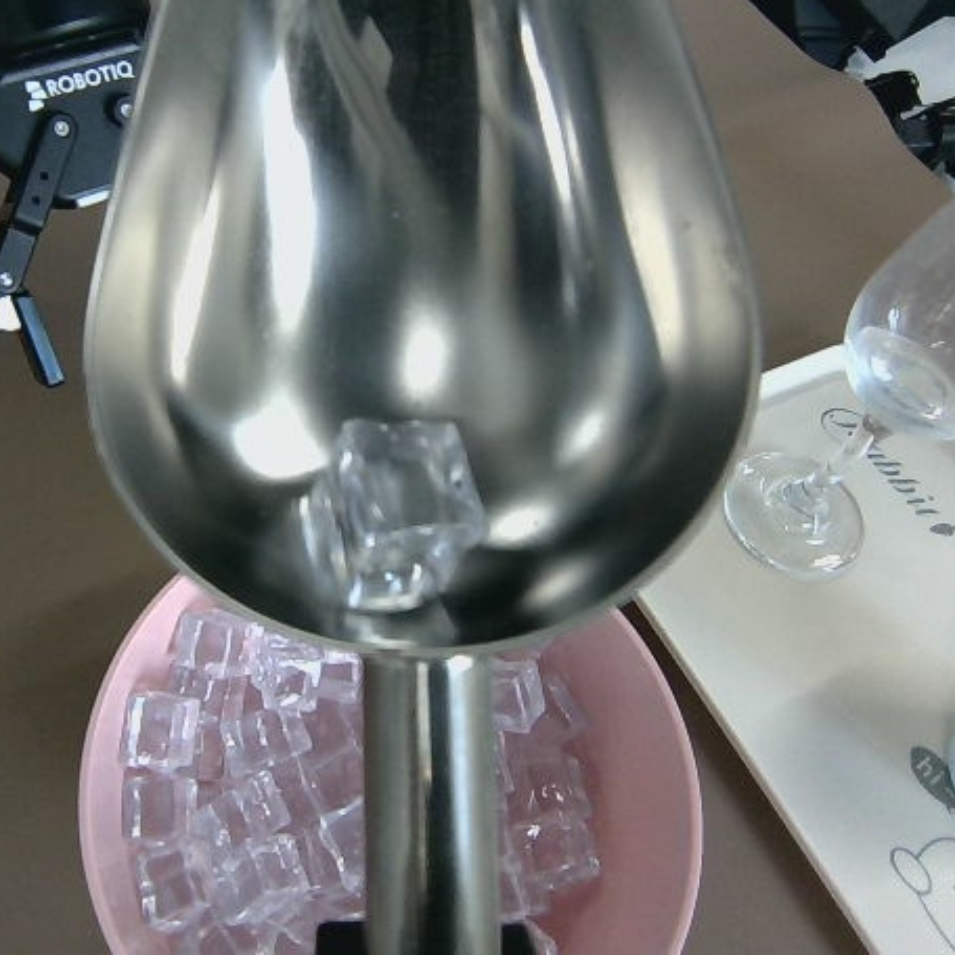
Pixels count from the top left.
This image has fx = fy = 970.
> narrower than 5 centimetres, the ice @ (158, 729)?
yep
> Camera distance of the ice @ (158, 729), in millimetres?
332
